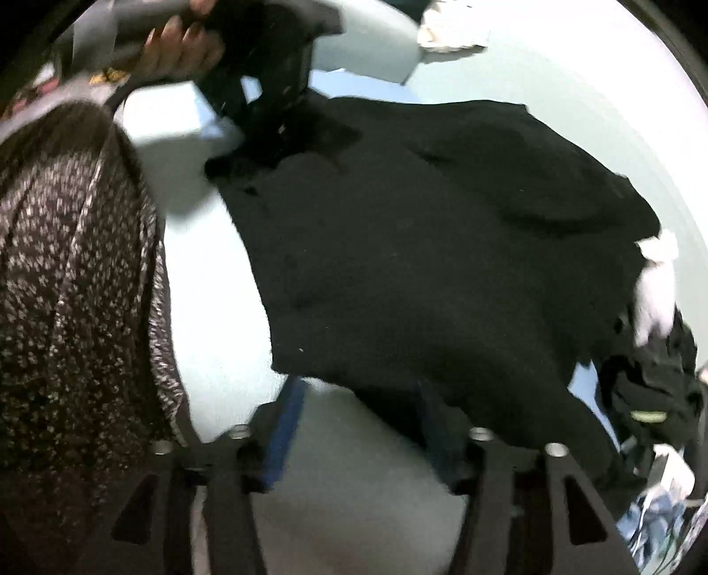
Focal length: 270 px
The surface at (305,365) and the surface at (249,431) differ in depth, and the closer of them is the surface at (249,431).
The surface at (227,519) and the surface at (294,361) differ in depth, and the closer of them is the surface at (227,519).
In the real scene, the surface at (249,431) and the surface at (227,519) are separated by 4 centimetres, point to point.
